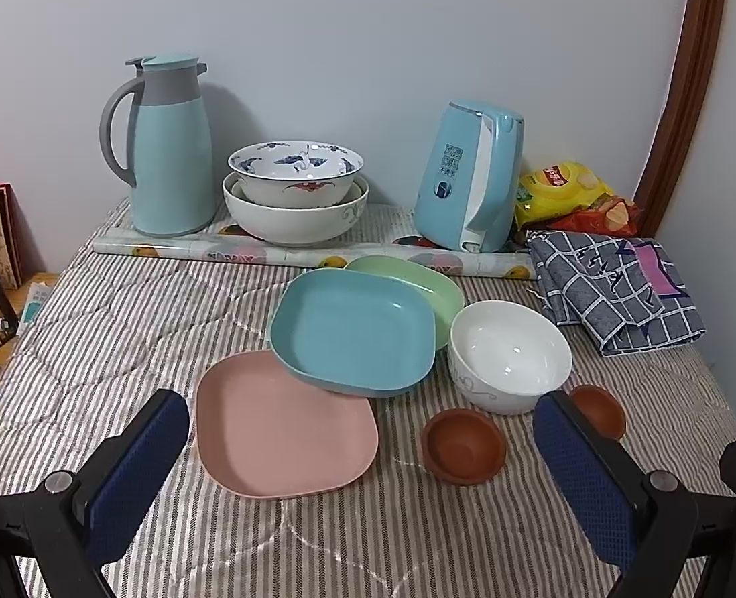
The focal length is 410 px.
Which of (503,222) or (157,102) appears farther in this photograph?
(503,222)

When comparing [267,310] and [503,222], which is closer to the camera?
[267,310]

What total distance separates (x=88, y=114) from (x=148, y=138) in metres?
0.22

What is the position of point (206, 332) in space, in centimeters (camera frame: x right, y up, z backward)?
(-16.7, -3.6, -40.4)

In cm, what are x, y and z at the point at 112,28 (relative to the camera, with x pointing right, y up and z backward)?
(-38.9, 40.4, -43.3)

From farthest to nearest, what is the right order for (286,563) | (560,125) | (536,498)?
(560,125)
(536,498)
(286,563)

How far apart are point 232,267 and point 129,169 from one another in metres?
0.20

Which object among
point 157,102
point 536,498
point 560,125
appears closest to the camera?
point 536,498

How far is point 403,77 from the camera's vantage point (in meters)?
0.55

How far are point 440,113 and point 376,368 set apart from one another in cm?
43.0

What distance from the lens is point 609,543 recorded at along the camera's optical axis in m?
0.07

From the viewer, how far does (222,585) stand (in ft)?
0.73

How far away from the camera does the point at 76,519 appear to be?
0.186ft

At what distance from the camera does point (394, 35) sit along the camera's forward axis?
0.51 metres

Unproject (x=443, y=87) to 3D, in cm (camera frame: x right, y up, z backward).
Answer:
(11.6, 32.1, -56.2)

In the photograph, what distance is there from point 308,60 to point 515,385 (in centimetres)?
50.7

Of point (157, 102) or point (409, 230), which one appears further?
point (409, 230)

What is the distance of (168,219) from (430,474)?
445 mm

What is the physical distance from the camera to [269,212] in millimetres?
453

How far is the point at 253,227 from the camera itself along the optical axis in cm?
48.0

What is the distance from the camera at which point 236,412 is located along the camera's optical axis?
1.101ft

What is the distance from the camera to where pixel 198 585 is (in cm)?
21.8

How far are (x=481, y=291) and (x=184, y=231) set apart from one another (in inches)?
16.00
